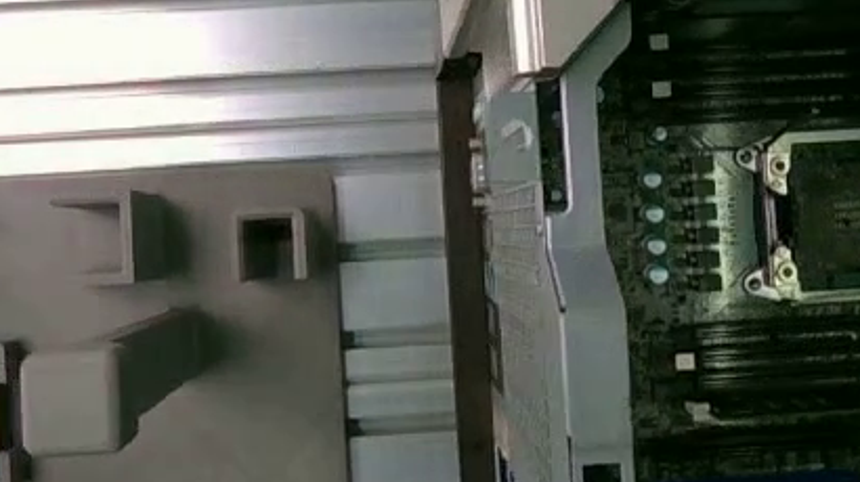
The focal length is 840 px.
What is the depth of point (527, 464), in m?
0.279
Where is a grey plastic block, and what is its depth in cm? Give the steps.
Position in the image: (87, 395)
Edges: (99, 344), (128, 440)
Span in pixels = sqrt((128 - 99)^2 + (440 - 344)^2) = 100 px
True span ≈ 2.9 cm
Distance = focal length * true span / span in pixels = 840 * 2.9 / 100 = 24.4 cm
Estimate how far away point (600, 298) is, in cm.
21.3
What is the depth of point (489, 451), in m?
0.361
